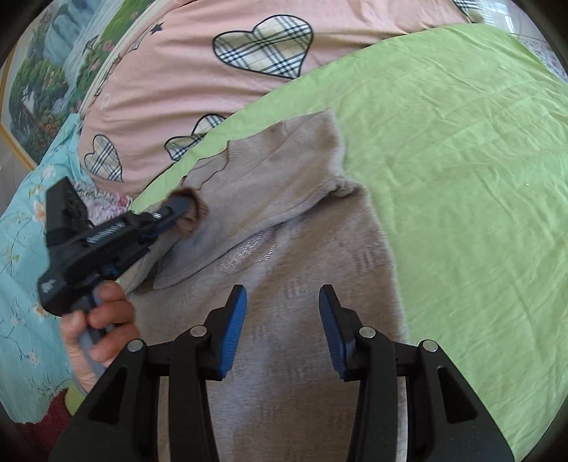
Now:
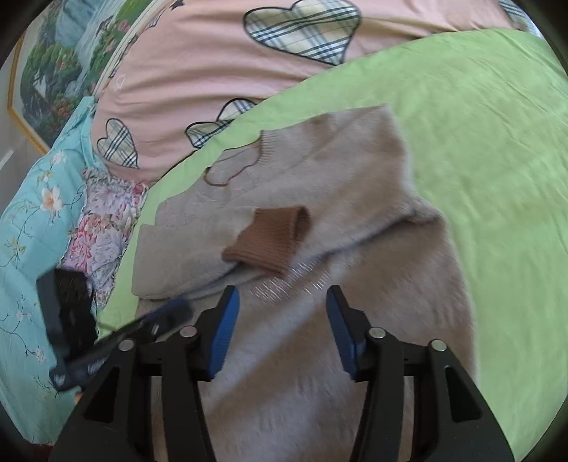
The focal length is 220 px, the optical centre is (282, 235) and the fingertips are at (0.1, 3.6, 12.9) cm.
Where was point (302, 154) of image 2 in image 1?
[260, 158]
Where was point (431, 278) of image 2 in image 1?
[351, 233]
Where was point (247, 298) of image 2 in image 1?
[214, 273]
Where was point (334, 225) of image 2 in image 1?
[279, 207]
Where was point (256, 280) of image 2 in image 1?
[220, 258]
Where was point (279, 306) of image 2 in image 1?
[238, 275]
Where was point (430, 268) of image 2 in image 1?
[350, 227]
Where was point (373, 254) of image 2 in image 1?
[310, 226]
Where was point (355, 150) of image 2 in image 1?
[301, 149]
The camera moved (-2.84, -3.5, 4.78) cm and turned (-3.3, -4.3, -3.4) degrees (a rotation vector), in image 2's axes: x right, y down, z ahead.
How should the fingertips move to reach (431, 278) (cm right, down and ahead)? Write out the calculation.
In image 1: (351, 233)
Lens distortion: too large to triangulate
Estimated depth ≈ 11.8 cm
Right of the camera ≈ 9.8 cm
Down from the camera ≈ 2.8 cm
From the fingertips = (right, down, depth) − fingertips = (9.8, 2.8, 11.8) − (0.1, 3.6, 12.9) = (9.7, -0.8, -1.1) cm
Between the fingers? no
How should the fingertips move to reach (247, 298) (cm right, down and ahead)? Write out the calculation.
In image 1: (214, 273)
Lens distortion: small
Corrected for the turn = (214, 273) rotated by (3.3, 4.3, 3.4) degrees = (230, 256)
Shift in y = 256 − 298 = -42 px
Pixels from centre = 256 − 235 = 21 px
Depth = (focal length × move down − pixels from centre × move ahead) / shift = (220 × (-3.5) − 21 × 4.78) / (-42) = (-770 − 100.38) / (-42) = -870.38 / (-42) = 20.7 cm
Right of the camera ≈ -3.3 cm
Down from the camera ≈ 6.1 cm
From the fingertips = (right, down, depth) − fingertips = (-3.3, 6.1, 20.7) − (0.1, 3.6, 12.9) = (-3.4, 2.5, 7.8) cm
Between the fingers? no
